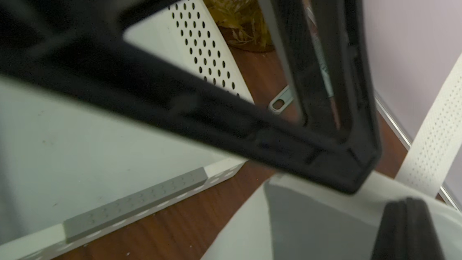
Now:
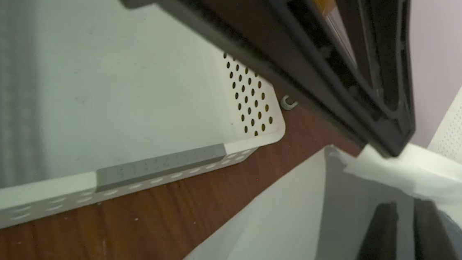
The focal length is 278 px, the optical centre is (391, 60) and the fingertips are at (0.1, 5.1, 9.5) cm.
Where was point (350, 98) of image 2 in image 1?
[253, 148]
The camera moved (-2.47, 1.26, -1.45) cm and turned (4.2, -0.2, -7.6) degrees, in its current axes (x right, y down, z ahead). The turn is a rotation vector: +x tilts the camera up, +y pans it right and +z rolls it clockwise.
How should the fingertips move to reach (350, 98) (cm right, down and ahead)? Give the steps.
In image 1: (253, 148)
Lens distortion: small
Without the rotation = (253, 148) rotated by (-4.2, 0.2, 7.6) degrees = (239, 151)
Parallax in x = 239 - 350 = -111 px
Pixels from centre = 239 - 391 = -152 px
Depth = (focal length * move right - pixels from centre * move ahead) / parallax = (278 * (-2.47) - (-152) * (-1.45)) / (-111) = (-686.66 - 220.4) / (-111) = -907.06 / (-111) = 8.2 cm
Right of the camera = (x - centre x) * depth / focal length = (350 - 391) * 8.2 / 278 = -1.2 cm
Down from the camera = (y - centre y) * depth / focal length = (98 - 60) * 8.2 / 278 = 1.1 cm
Offset = (right, down, depth) - fingertips = (-1.2, 1.1, 8.2) - (0.1, 5.1, 9.5) = (-1.3, -4.0, -1.3) cm
Would the fingertips close on that exact spot? no
